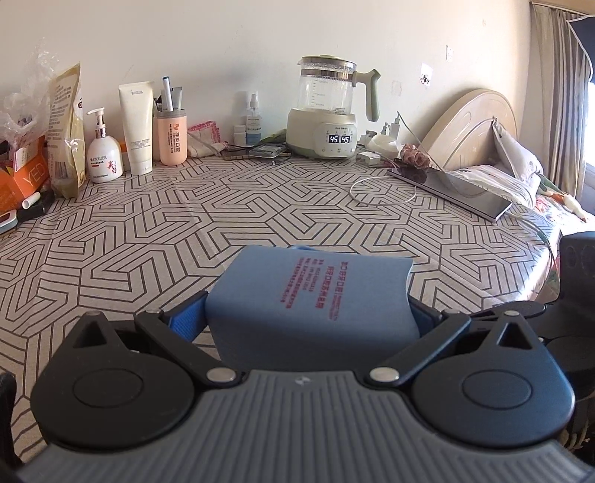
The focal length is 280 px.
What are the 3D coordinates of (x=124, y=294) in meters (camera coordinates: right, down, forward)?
(-0.154, 0.056, 0.202)

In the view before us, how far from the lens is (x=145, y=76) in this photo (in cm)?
47.7

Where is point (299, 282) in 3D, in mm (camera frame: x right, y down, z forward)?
(-1, 25, 130)

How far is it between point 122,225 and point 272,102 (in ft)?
1.715

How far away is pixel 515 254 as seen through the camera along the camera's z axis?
0.303 metres

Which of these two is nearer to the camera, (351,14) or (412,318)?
(412,318)

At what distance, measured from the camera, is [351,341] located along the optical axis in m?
0.106

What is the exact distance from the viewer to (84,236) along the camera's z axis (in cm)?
26.8

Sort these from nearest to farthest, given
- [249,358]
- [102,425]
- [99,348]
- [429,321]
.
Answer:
[102,425] → [99,348] → [429,321] → [249,358]

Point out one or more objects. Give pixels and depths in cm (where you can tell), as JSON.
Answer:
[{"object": "tablet", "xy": [450, 190], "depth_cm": 49.0}, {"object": "pump bottle", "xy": [102, 149], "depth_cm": 40.1}, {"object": "patterned tablecloth", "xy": [186, 223], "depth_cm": 31.7}, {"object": "glass kettle", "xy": [327, 108]}, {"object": "pink cup", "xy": [171, 138], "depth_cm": 48.1}, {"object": "blue plastic container", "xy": [312, 297], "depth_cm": 12.2}]

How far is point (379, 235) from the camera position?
324 mm

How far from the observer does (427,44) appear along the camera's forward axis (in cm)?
85.8

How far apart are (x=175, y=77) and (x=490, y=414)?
696mm

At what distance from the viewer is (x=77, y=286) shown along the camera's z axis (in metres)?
0.196

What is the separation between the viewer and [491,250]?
1.018ft

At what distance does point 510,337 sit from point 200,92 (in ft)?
2.252

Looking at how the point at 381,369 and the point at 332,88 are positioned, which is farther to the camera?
the point at 332,88

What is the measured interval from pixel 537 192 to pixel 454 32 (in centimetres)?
110.1
